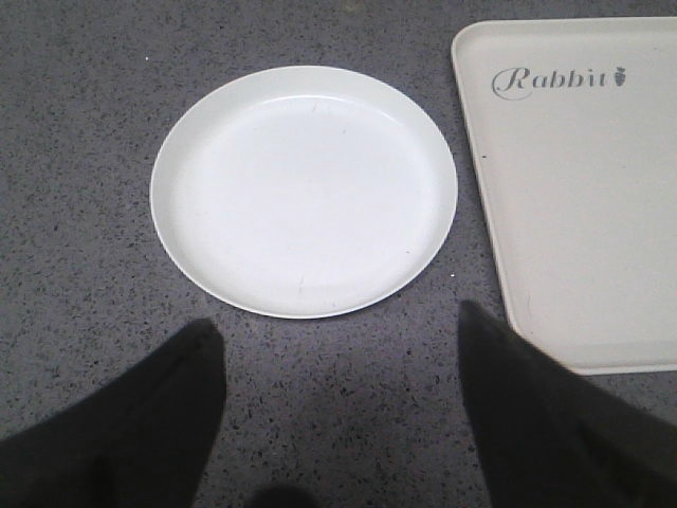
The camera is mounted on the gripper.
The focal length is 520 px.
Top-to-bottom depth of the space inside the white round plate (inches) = 0.7
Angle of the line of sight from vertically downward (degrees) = 28
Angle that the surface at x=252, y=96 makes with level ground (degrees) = 39
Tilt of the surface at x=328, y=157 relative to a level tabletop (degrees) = 2
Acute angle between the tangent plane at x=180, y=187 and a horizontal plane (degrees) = 35
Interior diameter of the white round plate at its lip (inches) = 6.9
